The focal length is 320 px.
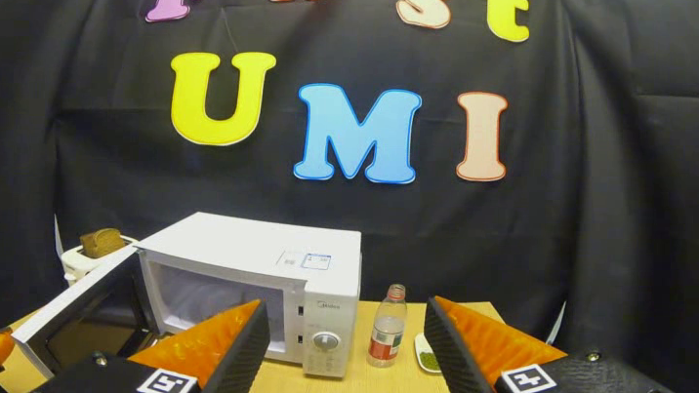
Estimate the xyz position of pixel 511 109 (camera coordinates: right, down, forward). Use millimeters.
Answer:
(509, -299, 849)

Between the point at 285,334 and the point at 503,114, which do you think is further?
the point at 503,114

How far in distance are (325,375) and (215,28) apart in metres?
1.060

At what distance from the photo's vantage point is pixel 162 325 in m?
0.482

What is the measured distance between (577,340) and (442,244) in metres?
0.582

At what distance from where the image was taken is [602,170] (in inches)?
26.91

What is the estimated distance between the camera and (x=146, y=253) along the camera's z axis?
45.8 cm

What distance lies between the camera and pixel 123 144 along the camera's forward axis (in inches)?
31.13

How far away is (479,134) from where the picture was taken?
2.833 ft

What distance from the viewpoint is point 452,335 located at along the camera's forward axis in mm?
106

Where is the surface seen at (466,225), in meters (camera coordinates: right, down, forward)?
(0.356, 0.105, 0.905)

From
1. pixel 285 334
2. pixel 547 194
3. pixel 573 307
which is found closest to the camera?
pixel 285 334

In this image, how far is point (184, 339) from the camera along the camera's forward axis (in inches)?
3.79

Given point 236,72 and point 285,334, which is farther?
point 236,72

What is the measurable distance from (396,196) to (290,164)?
0.318 metres

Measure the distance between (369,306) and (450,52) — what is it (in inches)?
33.75

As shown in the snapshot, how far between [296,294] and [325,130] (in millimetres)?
542

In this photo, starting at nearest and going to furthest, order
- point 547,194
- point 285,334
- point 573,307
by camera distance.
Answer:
point 285,334, point 573,307, point 547,194

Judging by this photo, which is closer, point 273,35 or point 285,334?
point 285,334

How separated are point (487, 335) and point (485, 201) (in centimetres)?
87.3

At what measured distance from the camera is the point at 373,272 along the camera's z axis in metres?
0.916

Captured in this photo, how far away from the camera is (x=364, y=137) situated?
852 mm

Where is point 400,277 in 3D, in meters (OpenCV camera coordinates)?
(0.157, 0.284, 0.922)
